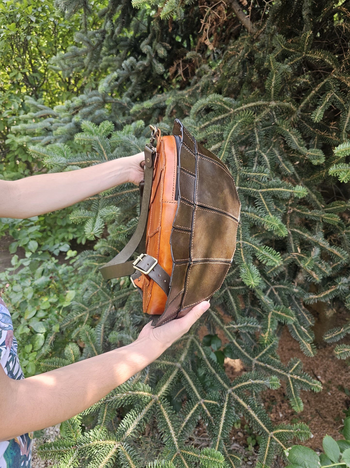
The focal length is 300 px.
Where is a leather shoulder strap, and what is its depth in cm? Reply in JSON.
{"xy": [137, 237], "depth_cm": 66.9}
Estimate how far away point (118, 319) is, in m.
0.826
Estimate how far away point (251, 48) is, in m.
0.767
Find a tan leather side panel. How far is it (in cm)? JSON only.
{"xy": [161, 219], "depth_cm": 50.8}
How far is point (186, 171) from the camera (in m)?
0.528
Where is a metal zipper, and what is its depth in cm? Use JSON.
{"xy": [178, 168], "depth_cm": 51.7}
